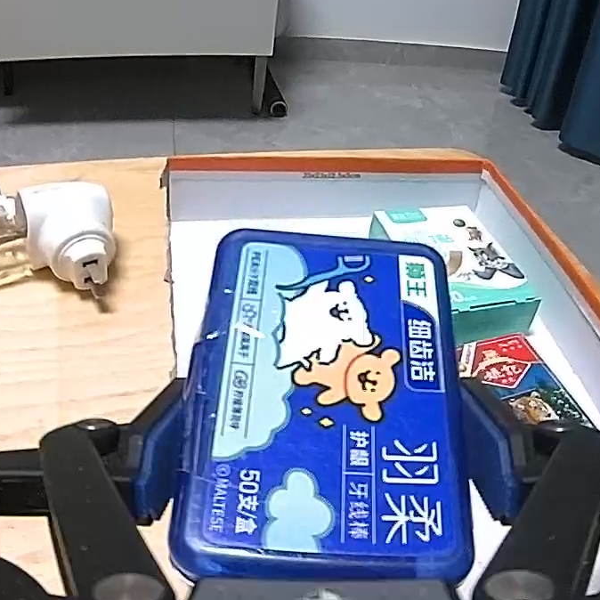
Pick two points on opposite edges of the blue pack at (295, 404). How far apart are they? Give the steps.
Real size ≈ 5.6 cm
Edge pixels: (185, 403), (461, 407)
Size in pixels = √((461 − 185)² + (407 − 403)²) = 276 px
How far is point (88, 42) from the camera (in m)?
1.202
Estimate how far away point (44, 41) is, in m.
1.174
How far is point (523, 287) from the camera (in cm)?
37.5
